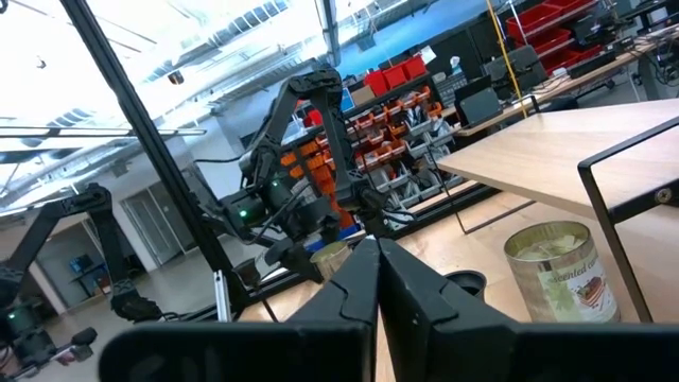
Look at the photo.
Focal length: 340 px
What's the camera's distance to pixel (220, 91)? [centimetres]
446.4 centimetres

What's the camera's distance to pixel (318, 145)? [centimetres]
277.6 centimetres

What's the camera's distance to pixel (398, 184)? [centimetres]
243.5 centimetres

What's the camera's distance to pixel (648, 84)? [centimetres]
259.9 centimetres

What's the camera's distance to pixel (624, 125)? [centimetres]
34.2 centimetres

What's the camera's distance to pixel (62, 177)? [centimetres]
423.4 centimetres

